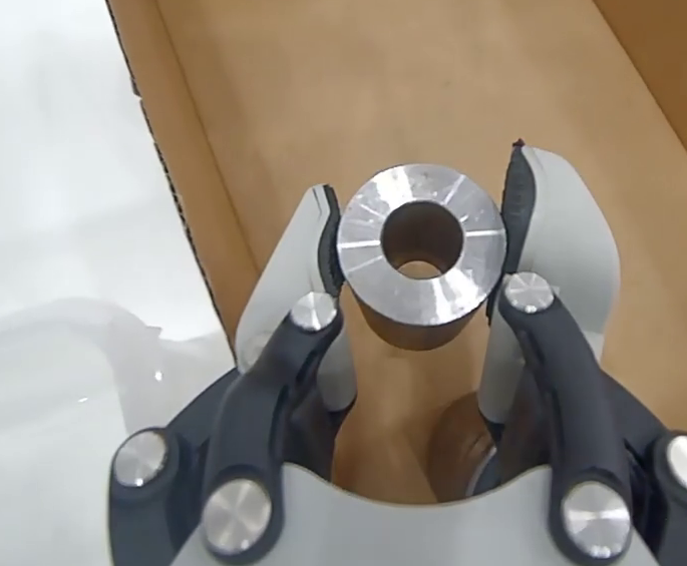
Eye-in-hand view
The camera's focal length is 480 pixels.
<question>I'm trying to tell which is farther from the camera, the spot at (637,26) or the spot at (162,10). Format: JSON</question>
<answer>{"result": "spot at (162,10)"}</answer>
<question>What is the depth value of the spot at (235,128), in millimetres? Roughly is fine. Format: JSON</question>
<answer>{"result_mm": 208}</answer>
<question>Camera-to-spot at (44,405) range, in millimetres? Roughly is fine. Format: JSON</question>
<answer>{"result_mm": 210}</answer>
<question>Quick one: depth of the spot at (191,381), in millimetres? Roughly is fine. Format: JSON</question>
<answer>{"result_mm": 205}</answer>
